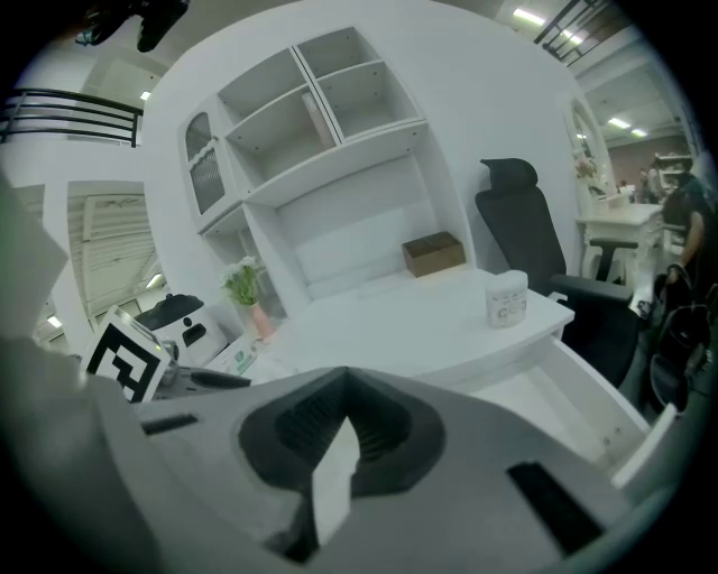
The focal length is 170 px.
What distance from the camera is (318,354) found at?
1.186 ft

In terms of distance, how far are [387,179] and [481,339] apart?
692mm

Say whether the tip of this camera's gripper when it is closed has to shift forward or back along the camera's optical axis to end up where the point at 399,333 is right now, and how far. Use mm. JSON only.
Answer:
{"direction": "forward", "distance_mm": 228}

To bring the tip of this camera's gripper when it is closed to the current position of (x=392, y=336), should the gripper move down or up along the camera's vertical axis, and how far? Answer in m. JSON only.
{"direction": "down", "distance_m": 0.048}

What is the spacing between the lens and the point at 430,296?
432 millimetres

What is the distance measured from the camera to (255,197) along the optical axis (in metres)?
0.54

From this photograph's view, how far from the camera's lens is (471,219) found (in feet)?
2.09

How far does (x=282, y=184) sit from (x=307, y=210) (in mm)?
204

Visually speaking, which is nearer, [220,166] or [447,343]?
[447,343]

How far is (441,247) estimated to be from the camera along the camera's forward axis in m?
0.54

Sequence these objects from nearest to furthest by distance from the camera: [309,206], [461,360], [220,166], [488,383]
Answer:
1. [461,360]
2. [488,383]
3. [220,166]
4. [309,206]

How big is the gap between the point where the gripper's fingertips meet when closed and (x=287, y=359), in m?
0.33

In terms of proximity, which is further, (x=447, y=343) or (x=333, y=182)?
(x=333, y=182)

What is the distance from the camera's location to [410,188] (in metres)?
0.65

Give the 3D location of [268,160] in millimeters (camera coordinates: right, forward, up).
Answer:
(-402, 656, 612)

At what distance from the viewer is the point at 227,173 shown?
1.553 ft

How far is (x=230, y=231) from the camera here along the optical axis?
702mm

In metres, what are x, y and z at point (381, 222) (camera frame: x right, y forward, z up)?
(0.131, 0.708, 0.285)

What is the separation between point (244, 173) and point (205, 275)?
0.73 m

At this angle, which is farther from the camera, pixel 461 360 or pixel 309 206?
pixel 309 206

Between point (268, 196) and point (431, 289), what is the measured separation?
2.213 ft

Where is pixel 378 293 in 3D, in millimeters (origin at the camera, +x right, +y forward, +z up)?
(94, 592, -21)

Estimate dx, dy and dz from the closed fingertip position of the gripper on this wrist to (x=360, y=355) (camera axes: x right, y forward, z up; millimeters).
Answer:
(23, 204, -79)

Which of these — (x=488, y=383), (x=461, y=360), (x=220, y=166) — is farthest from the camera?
(x=220, y=166)

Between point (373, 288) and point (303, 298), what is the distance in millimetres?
322

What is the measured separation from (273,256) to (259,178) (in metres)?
0.39

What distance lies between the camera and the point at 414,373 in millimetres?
224
